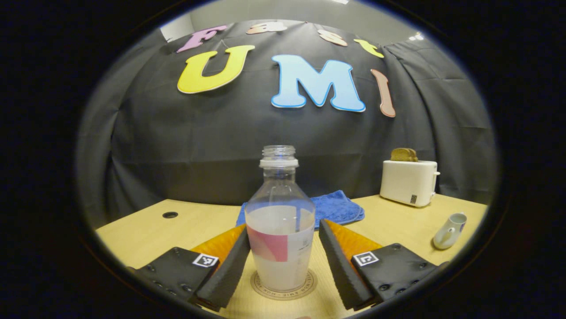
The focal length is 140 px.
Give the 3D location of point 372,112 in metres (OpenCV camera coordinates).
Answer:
(0.391, -0.248, 0.497)

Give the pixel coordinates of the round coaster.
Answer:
[309, 284]

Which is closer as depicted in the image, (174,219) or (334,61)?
(174,219)

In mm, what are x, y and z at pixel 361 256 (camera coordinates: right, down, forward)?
(50, 68, 60)

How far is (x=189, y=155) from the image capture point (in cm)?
43.1

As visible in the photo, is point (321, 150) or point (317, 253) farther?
point (321, 150)

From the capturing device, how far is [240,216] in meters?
0.337

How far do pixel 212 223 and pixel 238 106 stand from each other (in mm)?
431

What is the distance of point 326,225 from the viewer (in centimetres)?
12.3

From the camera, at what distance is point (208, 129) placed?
432mm

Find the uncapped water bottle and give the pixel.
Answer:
(280, 231)

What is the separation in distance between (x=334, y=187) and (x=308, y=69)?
1.762 ft

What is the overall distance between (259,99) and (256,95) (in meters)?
0.024

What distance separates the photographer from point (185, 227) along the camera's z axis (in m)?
0.272

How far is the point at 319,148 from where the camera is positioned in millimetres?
471

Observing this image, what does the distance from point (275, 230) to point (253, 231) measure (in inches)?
0.84

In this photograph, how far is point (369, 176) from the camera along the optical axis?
50.6 cm

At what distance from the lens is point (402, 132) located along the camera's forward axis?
53.3 cm
